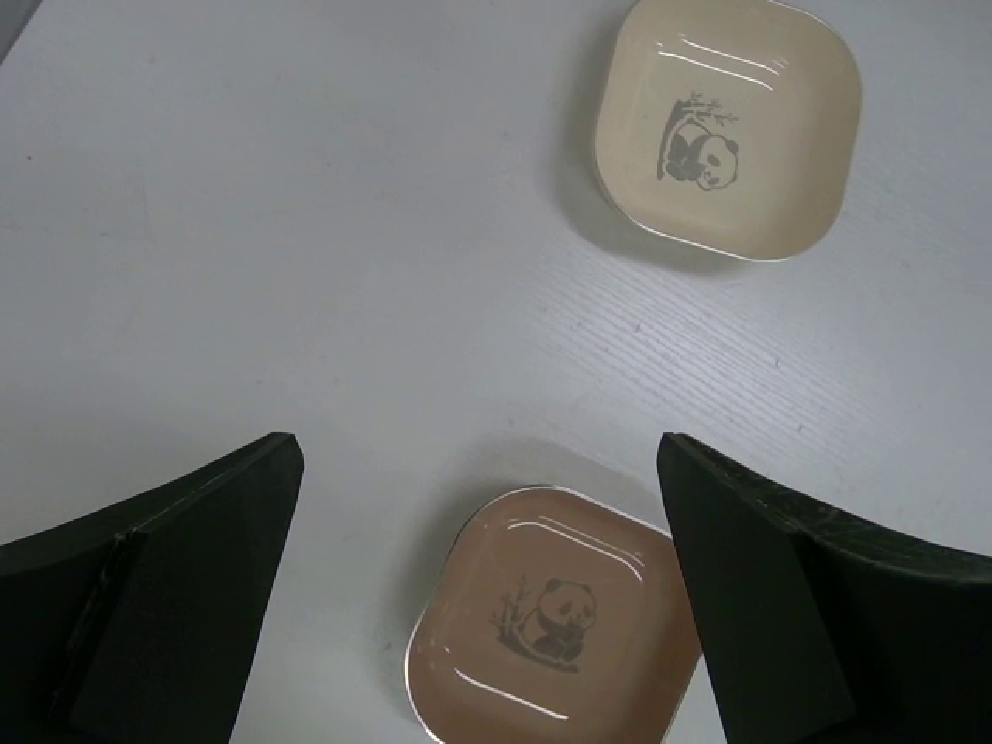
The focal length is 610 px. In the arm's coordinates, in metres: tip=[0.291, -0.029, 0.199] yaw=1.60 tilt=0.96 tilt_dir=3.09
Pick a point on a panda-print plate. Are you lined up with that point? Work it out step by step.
Panda-print plate: pixel (732, 109)
Going straight down, the gripper lands at: (450, 432)
Error right in the image ≈ 0.165 m
Error up in the image ≈ 0.188 m
Image right, in the arm's axes = (cos(yaw), sin(yaw)) = (cos(1.60), sin(1.60)) = (-0.029, 1.000)
Image up, in the arm's axes = (-sin(yaw), cos(yaw)) = (-1.000, -0.029)
Move = error right · image right + error up · image up = 0.165 · (-0.029, 1.000) + 0.188 · (-1.000, -0.029) = (-0.193, 0.160) m
Goal = tip + move = (0.291, -0.029) + (-0.193, 0.160) = (0.098, 0.131) m
Distance to move = √((-0.193)² + 0.160²) = 0.251 m
Lined up (within 0.02 m)? 0.251 ≥ 0.02, so no
